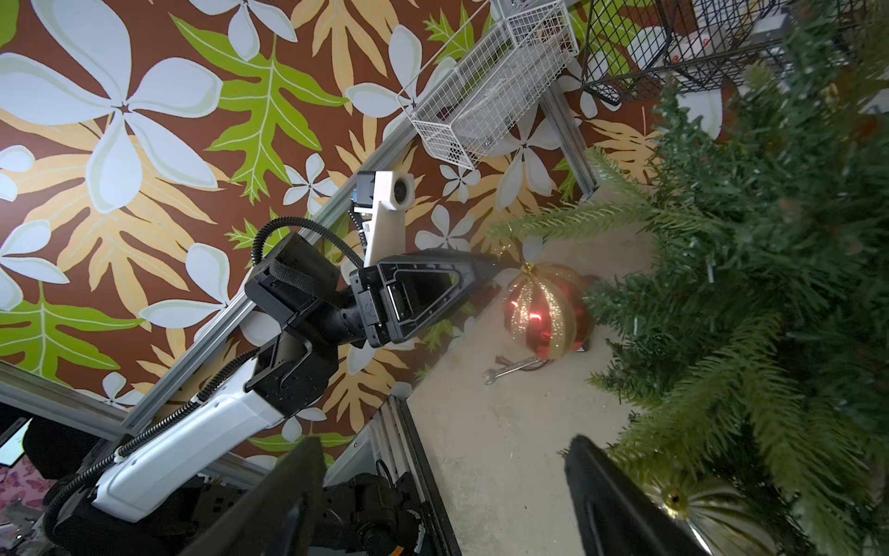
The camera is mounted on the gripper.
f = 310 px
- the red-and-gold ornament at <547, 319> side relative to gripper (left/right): right
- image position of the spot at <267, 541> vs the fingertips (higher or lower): lower
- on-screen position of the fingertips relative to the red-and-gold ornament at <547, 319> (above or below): below
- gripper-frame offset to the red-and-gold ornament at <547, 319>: right by 0.081 m, down by 0.049 m, forward by 0.143 m
